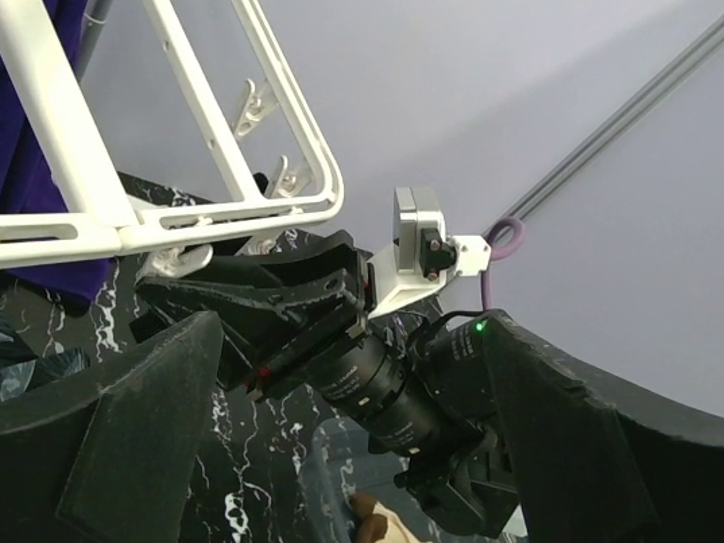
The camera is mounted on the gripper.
The spot at (186, 135) is how far from the camera in mm? Just the number.
Answer:
795
How far does the camera sit from the spot at (409, 107) in mm? Just the number.
Answer:
867
What's the camera depth reading for the spot at (630, 530) in mm? Just the number.
Answer:
69
Distance from camera: which is greater, the spot at (592, 125) or the spot at (460, 421)?
Answer:
spot at (592, 125)
In three-dimensional space, how far apart are the spot at (460, 421) and the spot at (630, 530) in mm? Just the number.
Answer:
278
Give the depth of the spot at (620, 136) relative to the camera. Report lengths in mm. Just the number.
Answer:
1024
Please tell me the depth of the spot at (607, 346) as seen from the camera. Report lengths in mm. Just the number.
Answer:
950
